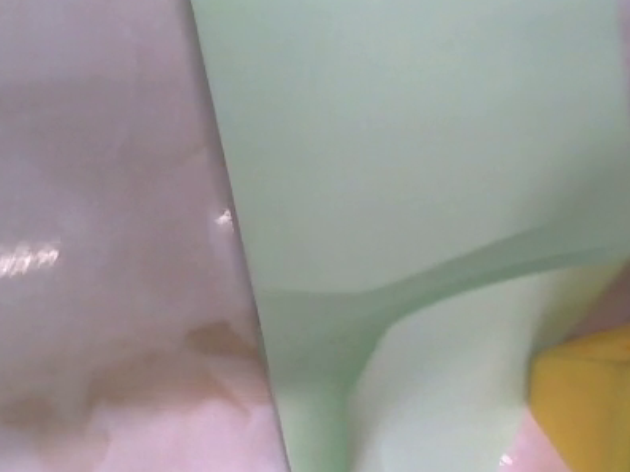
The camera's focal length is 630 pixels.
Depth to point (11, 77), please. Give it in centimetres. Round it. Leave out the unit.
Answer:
11
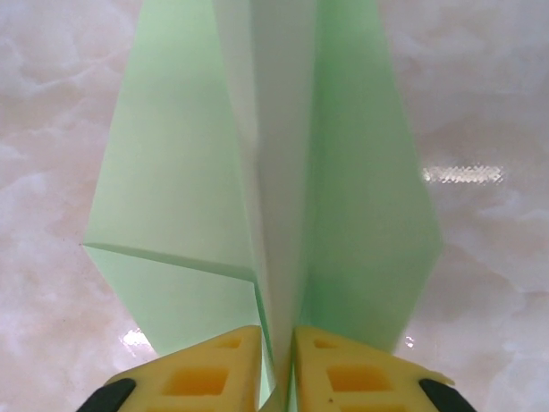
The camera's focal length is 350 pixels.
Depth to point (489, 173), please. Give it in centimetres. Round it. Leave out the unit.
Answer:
11
